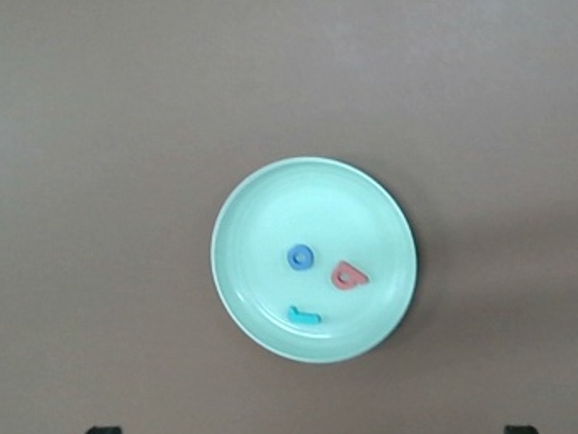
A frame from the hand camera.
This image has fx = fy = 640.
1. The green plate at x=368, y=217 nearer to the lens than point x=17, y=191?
Yes
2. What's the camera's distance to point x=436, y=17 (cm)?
56.1 centimetres
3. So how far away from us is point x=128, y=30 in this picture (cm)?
64.3 centimetres
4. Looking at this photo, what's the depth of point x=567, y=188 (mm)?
554 millimetres
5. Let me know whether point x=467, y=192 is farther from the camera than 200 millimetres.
Yes
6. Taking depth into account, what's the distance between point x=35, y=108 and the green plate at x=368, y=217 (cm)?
36.2 centimetres
